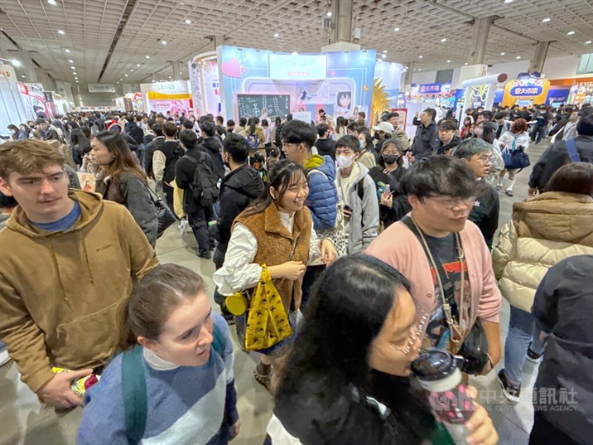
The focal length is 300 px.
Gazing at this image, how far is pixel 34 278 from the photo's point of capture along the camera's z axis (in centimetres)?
116

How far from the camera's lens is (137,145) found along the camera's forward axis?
6075 millimetres

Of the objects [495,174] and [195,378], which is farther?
[495,174]

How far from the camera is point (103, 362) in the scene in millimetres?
1381

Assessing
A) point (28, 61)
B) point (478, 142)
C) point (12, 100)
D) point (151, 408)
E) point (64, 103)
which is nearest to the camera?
point (151, 408)

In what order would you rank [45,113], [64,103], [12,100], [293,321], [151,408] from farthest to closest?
[64,103], [45,113], [12,100], [293,321], [151,408]

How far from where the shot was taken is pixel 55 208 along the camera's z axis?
1.18 meters

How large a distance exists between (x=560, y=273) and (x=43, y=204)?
2036 millimetres

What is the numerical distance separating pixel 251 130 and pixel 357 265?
6.46m

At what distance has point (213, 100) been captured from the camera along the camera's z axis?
439 inches

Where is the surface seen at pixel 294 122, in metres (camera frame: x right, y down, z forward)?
(-0.02, -0.85, 2.55)

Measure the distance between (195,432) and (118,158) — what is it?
6.69 ft

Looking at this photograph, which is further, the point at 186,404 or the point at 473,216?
the point at 473,216

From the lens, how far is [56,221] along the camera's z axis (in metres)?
1.22

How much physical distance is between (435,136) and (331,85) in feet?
22.0

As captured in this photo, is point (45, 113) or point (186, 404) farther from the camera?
point (45, 113)

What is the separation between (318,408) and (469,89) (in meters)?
14.4

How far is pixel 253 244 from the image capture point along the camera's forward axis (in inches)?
64.9

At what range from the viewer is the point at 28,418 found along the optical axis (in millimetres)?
1991

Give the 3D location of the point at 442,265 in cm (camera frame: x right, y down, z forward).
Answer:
(67, 20, 140)

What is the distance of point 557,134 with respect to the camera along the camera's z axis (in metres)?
6.95

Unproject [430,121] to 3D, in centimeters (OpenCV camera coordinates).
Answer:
(222, -168, 507)

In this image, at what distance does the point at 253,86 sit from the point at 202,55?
2384mm
